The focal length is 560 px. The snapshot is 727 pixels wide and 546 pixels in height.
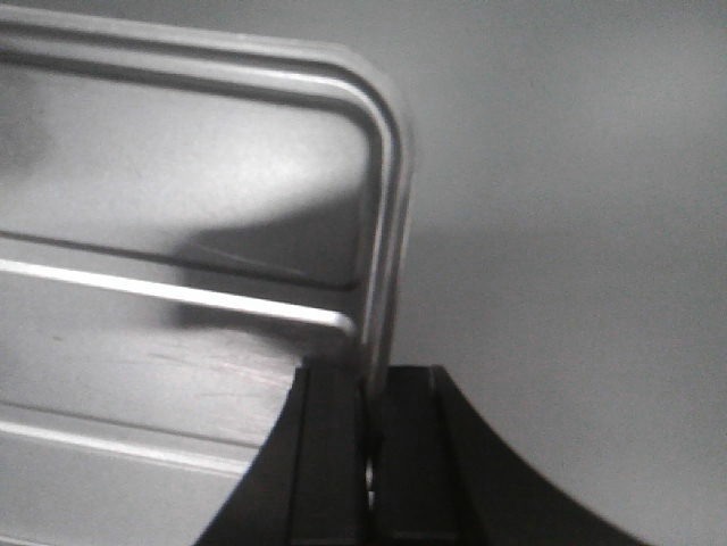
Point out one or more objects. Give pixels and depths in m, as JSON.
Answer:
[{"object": "tray", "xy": [170, 171], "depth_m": 0.131}]

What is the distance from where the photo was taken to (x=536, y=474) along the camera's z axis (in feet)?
0.257

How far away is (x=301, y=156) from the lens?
5.00 inches

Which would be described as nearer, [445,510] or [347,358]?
[445,510]

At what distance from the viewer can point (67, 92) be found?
129 millimetres

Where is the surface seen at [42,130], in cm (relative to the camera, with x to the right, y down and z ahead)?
(-7.5, -2.9, 13.2)

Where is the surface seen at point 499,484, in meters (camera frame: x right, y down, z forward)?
(0.018, 0.031, 0.075)

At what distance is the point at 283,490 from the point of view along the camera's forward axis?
7.7 centimetres

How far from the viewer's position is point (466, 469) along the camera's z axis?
0.261 feet

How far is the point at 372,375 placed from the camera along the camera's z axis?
0.113 m

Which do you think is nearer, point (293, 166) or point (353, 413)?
point (353, 413)

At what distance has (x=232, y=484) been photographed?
0.155m

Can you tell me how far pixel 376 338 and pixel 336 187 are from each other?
35mm

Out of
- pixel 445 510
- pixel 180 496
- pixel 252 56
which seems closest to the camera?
pixel 445 510

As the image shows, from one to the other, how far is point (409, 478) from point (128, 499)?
0.362 feet

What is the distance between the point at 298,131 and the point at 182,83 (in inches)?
1.09

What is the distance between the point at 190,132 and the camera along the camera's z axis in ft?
0.423

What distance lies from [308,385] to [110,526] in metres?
0.100
